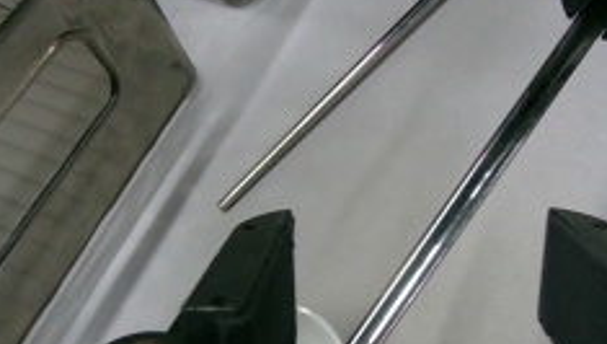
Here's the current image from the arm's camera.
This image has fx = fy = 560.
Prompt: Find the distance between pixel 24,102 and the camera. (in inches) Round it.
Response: 7 inches

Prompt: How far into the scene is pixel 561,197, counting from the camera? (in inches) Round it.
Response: 7 inches

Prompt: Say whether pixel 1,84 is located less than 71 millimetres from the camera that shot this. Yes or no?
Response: no

